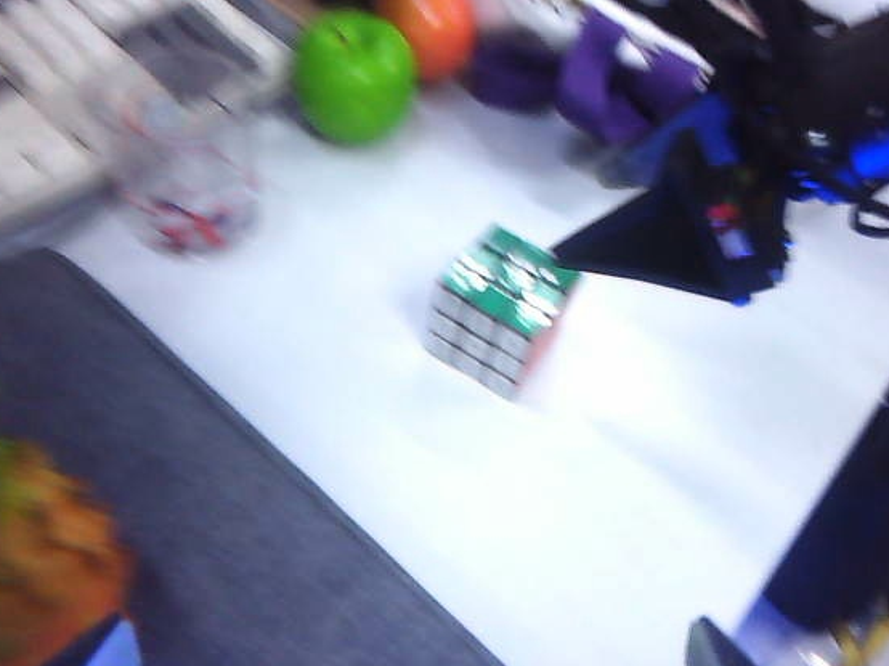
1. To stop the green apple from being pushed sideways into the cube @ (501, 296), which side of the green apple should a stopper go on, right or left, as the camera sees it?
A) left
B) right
B
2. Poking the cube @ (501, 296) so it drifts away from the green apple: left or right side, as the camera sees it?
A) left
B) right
A
